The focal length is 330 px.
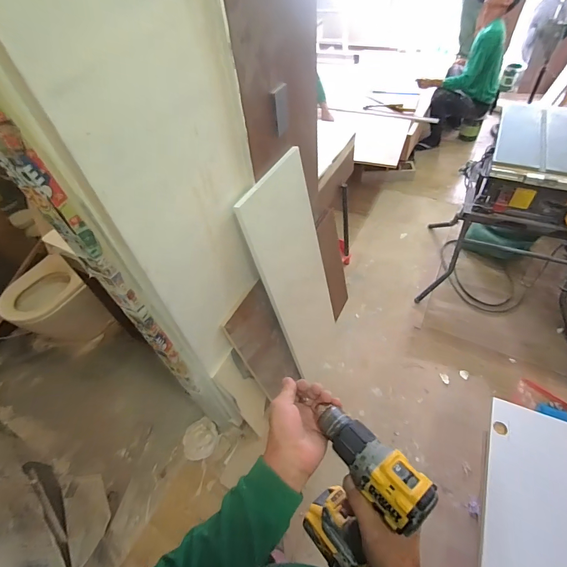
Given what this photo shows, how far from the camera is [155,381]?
1.71m

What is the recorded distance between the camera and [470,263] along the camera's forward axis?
6.596 ft

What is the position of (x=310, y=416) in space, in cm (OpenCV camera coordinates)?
(4.0, 19.9, 48.9)

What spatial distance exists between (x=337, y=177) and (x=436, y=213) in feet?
3.82

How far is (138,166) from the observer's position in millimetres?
614

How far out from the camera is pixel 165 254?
2.466 ft

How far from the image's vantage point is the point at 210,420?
5.058ft

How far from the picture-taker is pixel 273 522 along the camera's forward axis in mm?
393

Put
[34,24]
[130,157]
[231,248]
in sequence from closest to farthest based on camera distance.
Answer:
1. [34,24]
2. [130,157]
3. [231,248]

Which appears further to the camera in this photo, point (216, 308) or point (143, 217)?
point (216, 308)

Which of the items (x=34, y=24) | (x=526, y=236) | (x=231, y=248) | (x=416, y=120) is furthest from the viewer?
(x=416, y=120)

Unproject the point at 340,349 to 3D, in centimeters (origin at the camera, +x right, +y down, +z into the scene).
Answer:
(29.8, 34.2, 170.0)

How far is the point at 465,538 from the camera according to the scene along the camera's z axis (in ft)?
4.03

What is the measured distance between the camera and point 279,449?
424 millimetres

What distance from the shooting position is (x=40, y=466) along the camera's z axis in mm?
1435

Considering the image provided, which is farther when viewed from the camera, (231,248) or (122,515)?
(122,515)

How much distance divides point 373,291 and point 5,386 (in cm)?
215.2

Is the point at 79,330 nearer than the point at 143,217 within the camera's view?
No

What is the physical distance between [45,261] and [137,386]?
918mm

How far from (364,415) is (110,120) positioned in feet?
4.89

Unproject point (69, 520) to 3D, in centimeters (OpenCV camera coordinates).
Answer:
(-82.2, 90.9, 125.4)

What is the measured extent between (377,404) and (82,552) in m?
1.28

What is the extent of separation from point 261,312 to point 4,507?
1.00m
